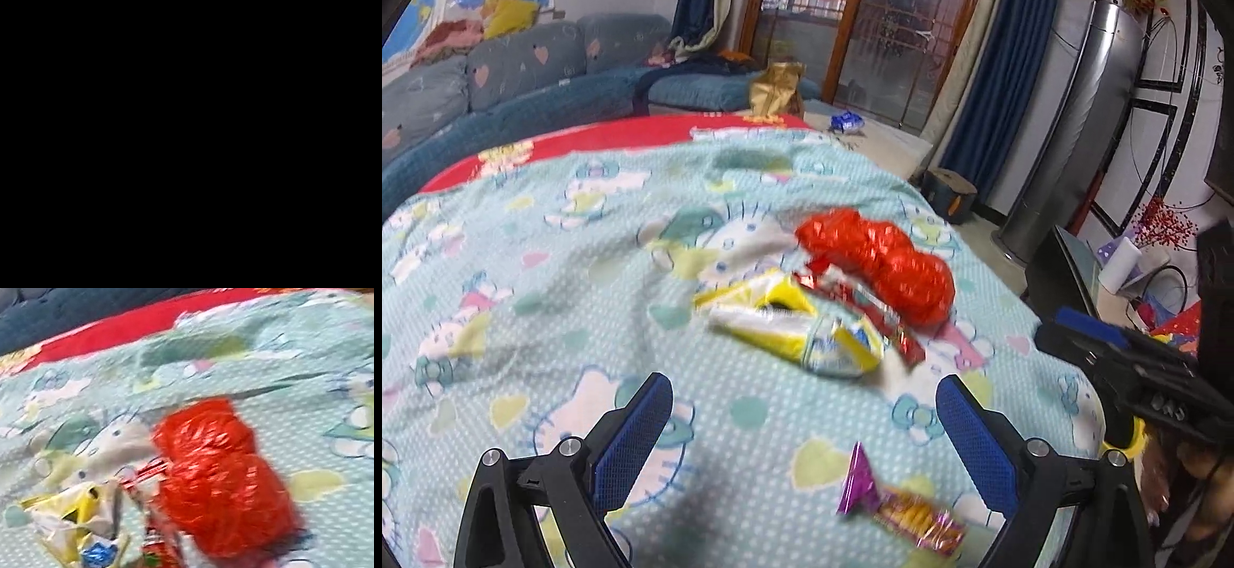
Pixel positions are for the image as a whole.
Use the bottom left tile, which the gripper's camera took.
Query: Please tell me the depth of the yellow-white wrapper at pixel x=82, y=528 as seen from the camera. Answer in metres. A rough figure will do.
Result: 0.23 metres
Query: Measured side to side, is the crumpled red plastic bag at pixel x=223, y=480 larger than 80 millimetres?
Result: no
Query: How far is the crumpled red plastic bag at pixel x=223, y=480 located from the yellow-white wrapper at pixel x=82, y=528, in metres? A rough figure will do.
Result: 0.09 metres
